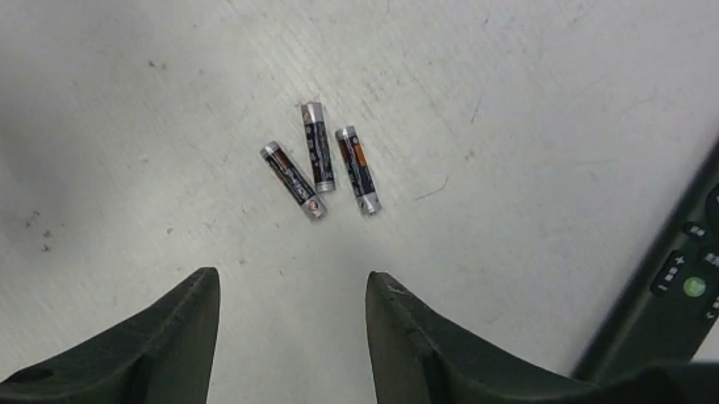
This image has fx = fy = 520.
(1) From the camera's view, the space between the black remote and the battery at x=272, y=151 lies on which side of the battery at x=272, y=151, right or left?
Solution: right
(2) Suppose the battery at x=272, y=151 was accidentally set down in the black remote's spot. To return it, should it go left or right in this view?
Solution: left
(3) If you rotated this photo by 180 degrees, would the black remote be the lower of the two, compared with the battery at x=272, y=151?
Solution: no
